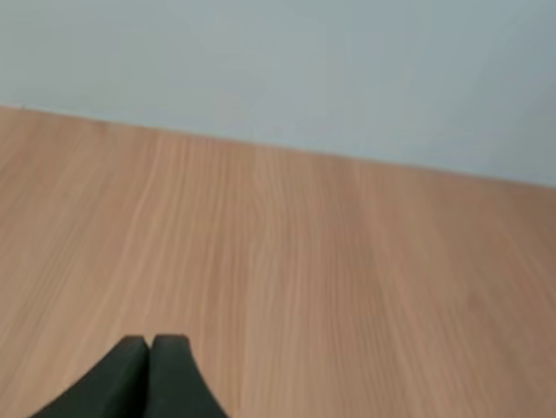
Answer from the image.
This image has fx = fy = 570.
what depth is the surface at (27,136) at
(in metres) approx. 0.435 metres
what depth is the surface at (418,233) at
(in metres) approx. 0.423 metres
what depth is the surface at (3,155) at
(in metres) approx. 0.404 metres
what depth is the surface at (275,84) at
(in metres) approx. 0.465 metres
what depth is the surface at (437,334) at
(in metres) approx. 0.337 metres
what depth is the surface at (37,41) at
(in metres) approx. 0.439 metres
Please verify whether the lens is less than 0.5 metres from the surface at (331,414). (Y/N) Y
